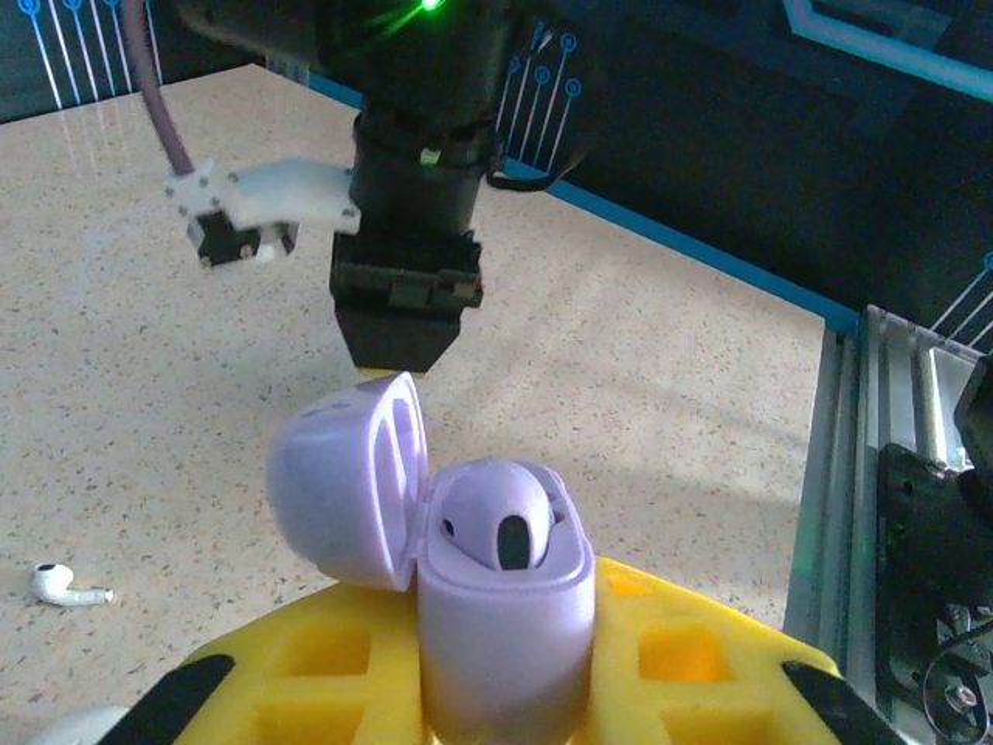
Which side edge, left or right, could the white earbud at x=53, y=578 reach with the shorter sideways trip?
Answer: left
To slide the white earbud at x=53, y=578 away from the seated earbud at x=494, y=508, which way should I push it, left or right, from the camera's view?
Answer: left
